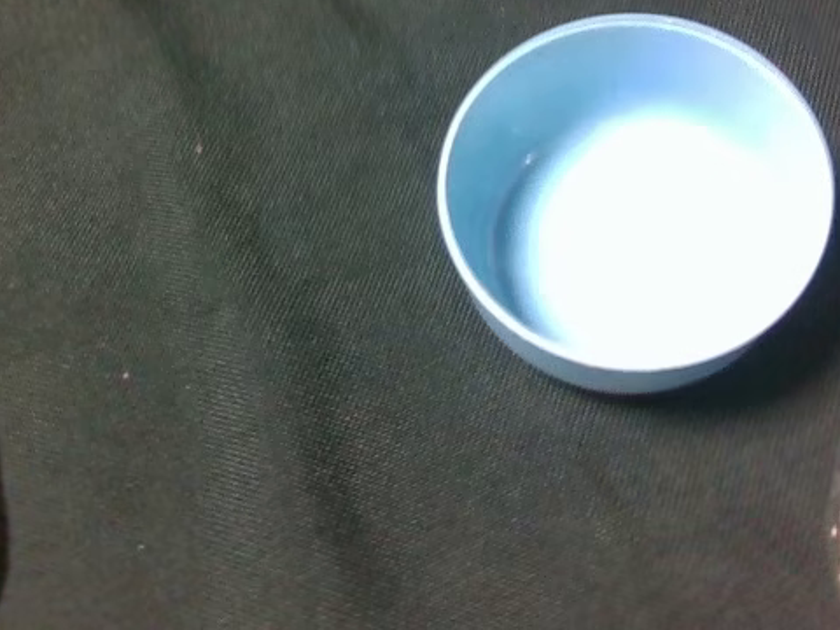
the bowl grasp width - 0.114 metres
viewer distance to the bowl - 0.367 metres
